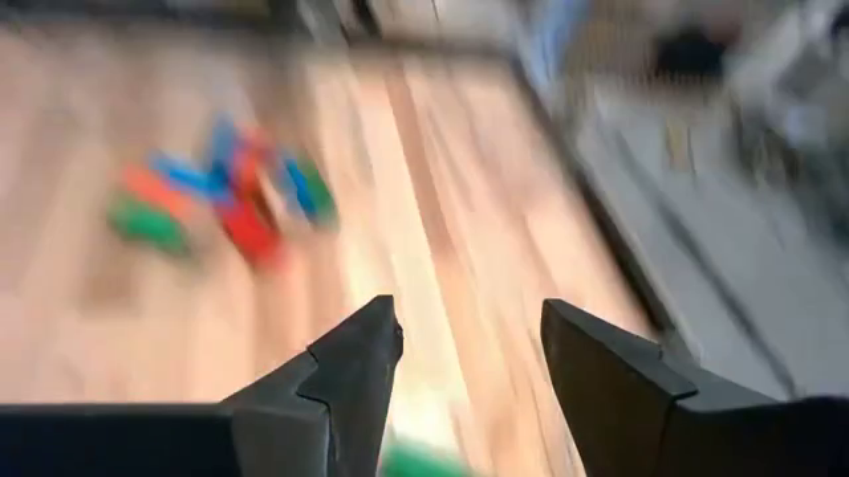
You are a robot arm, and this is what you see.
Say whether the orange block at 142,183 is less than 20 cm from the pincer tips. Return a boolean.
false
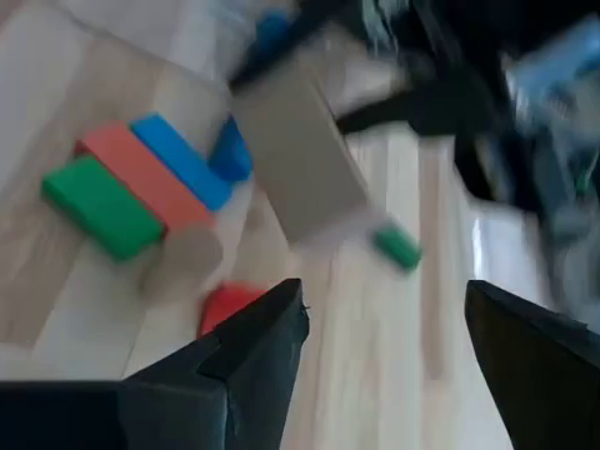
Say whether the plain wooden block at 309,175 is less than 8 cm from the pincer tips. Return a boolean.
true
